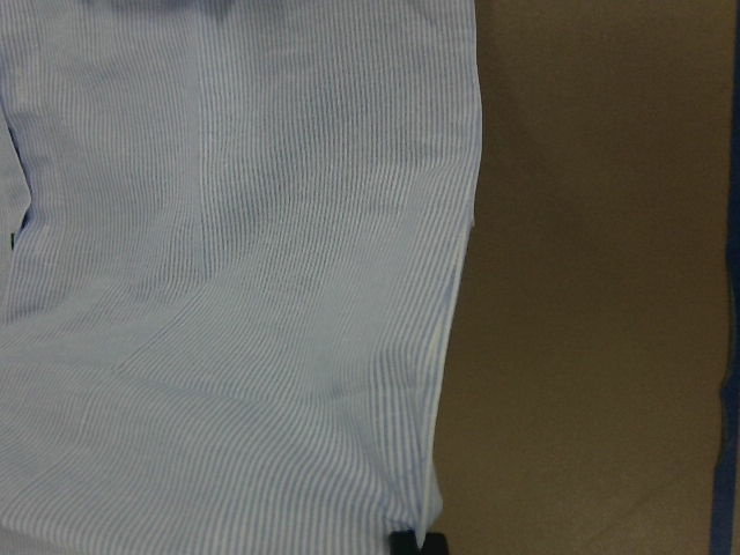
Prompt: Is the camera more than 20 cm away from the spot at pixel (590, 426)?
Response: yes

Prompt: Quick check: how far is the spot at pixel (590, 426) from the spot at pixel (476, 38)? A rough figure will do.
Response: 20 cm

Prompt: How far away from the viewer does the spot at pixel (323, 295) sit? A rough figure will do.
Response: 26 cm

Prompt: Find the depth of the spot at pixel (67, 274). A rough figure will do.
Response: 32 cm

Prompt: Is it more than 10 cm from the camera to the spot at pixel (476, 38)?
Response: yes

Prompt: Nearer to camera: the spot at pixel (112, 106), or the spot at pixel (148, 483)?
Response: the spot at pixel (148, 483)

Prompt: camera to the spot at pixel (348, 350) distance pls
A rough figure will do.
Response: 22 cm

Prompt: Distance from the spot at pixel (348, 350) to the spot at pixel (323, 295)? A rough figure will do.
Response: 5 cm

